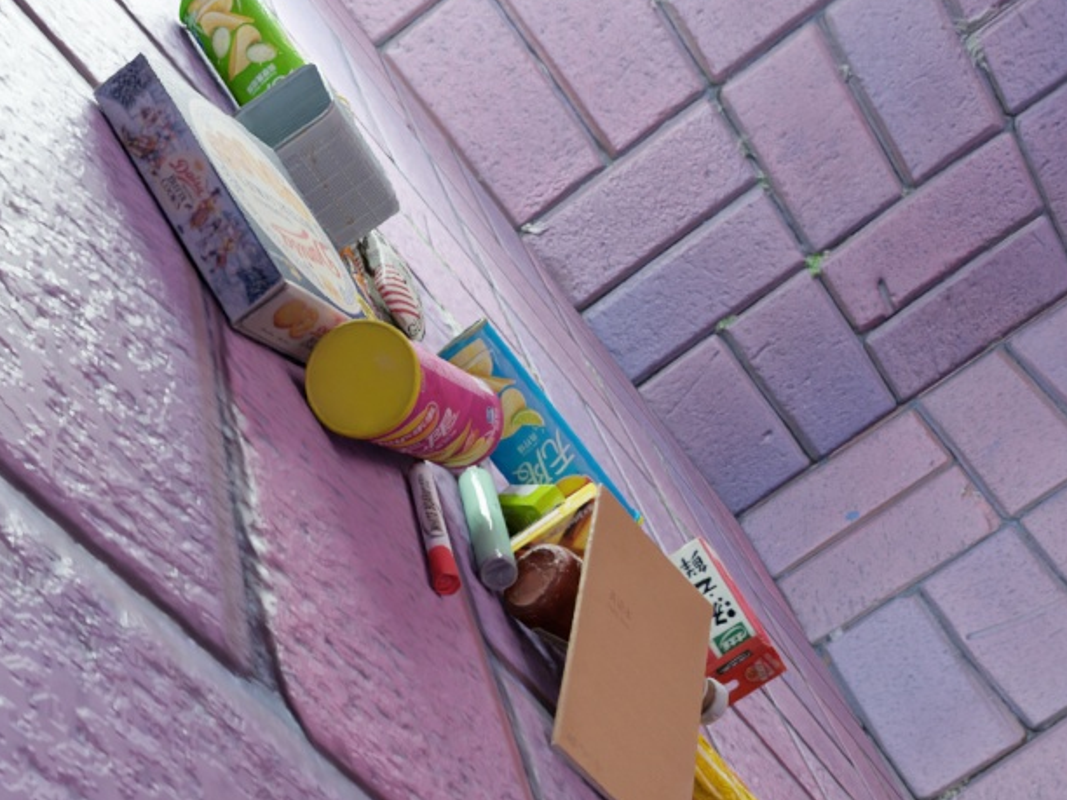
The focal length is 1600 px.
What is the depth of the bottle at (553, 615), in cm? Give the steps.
Edges: (517, 573), (728, 690)
Physical size across the view ~ 16.9 cm
Size in the image = sqrt((728 - 517)**2 + (690 - 573)**2) = 241 px
Depth = focal length * physical size / size in the image = 1600 * 16.9 / 241 = 112.2 cm
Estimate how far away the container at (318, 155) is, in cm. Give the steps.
Edges: (270, 86), (378, 227)
Physical size across the view ~ 13.7 cm
Size in the image = sqrt((378 - 270)**2 + (227 - 86)**2) = 178 px
Depth = focal length * physical size / size in the image = 1600 * 13.7 / 178 = 123.1 cm
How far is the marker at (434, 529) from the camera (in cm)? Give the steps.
Edges: (416, 463), (450, 595)
Physical size across the view ~ 8.6 cm
Size in the image = sqrt((450 - 416)**2 + (595 - 463)**2) = 136 px
Depth = focal length * physical size / size in the image = 1600 * 8.6 / 136 = 101.2 cm
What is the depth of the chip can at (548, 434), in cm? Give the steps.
Edges: (482, 319), (640, 520)
Physical size across the view ~ 20.6 cm
Size in the image = sqrt((640 - 482)**2 + (520 - 319)**2) = 256 px
Depth = focal length * physical size / size in the image = 1600 * 20.6 / 256 = 128.8 cm
